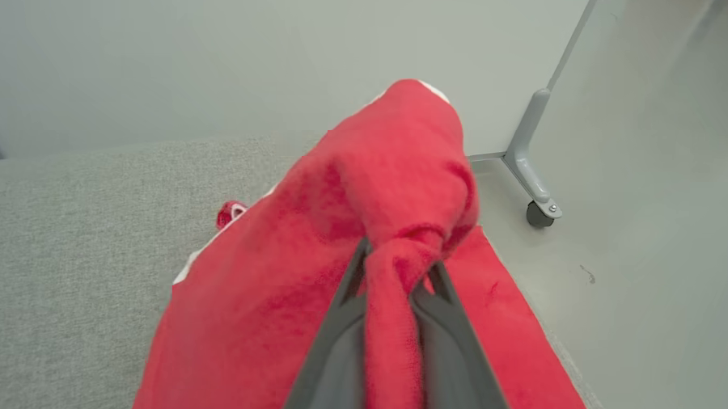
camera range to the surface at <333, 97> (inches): 27
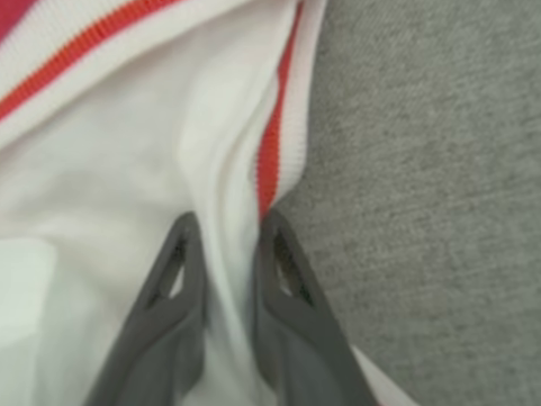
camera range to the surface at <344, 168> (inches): 4
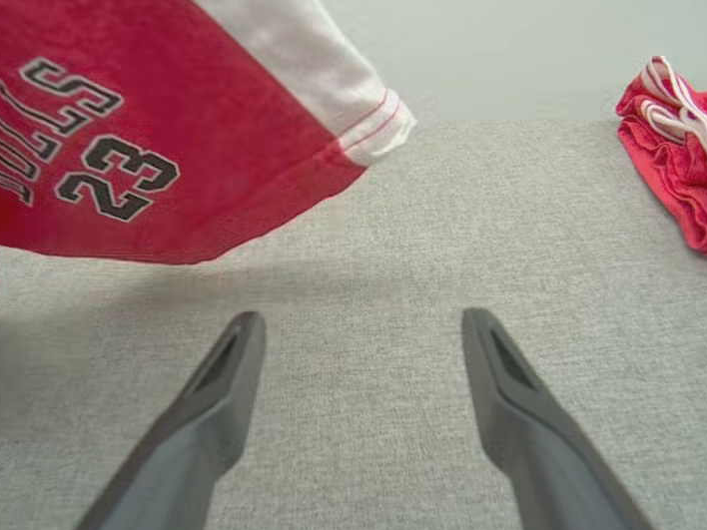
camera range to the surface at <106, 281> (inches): 10
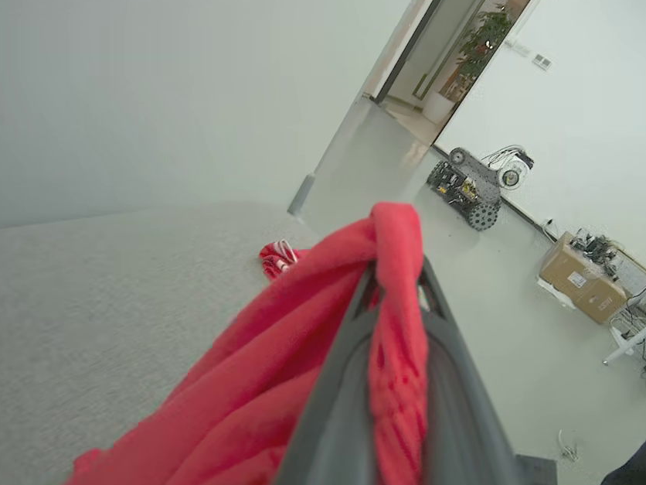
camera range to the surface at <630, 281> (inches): 108
